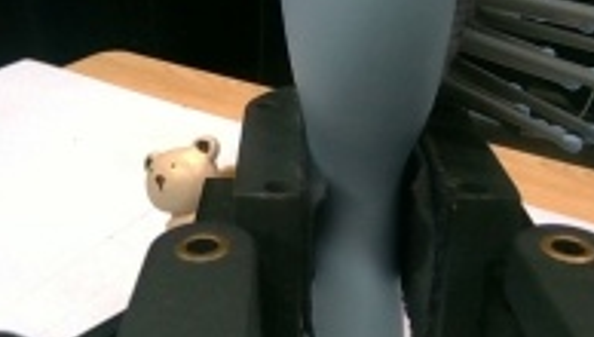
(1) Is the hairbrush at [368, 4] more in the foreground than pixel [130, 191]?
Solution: Yes
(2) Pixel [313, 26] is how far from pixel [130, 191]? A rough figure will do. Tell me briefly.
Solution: Around 35 centimetres, point to point.
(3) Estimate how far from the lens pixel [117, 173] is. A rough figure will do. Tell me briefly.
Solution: Somewhere near 43 centimetres.
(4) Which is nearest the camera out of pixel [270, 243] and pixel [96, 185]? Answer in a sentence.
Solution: The closer one is pixel [270, 243].
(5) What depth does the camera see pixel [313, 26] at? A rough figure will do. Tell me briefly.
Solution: 8 centimetres or so.
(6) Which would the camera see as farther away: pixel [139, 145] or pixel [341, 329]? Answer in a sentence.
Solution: Pixel [139, 145] sits farther back.
